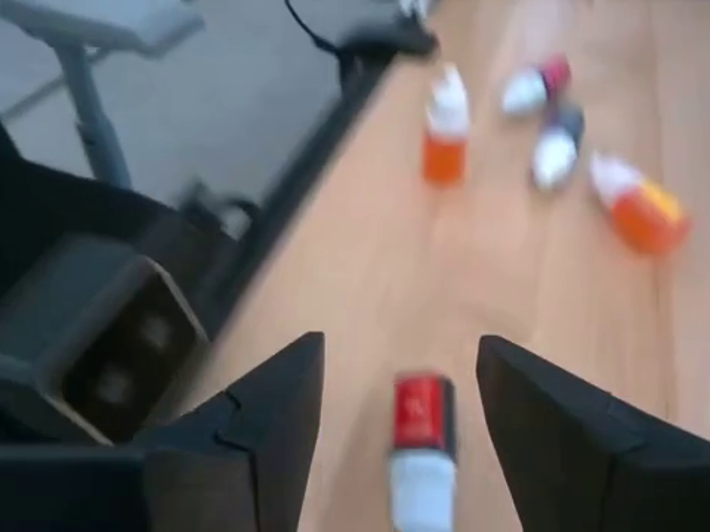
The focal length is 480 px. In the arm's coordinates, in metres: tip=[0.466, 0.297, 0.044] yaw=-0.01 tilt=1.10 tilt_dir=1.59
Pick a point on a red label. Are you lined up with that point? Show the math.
Red label: pixel (417, 430)
Spot straight below the gripper: (410, 413)
Gap right in the image ≈ 0.001 m
Gap up in the image ≈ -0.005 m
Image right, in the arm's axes = (cos(yaw), sin(yaw)) = (cos(-0.01), sin(-0.01)) = (1.000, -0.010)
Image up, in the arm's axes = (-sin(yaw), cos(yaw)) = (0.010, 1.000)
Move = gap right × image right + gap up × image up = 0.001 × (1.000, -0.010) + (-0.005) × (0.010, 1.000) = (0.001, -0.005) m
New position = tip + move = (0.466, 0.297) + (0.001, -0.005) = (0.467, 0.292) m
Distance to move = √(0.001² + (-0.005)²) = 0.005 m
Lined up (within 0.02 m)? 0.005 < 0.02, so yes
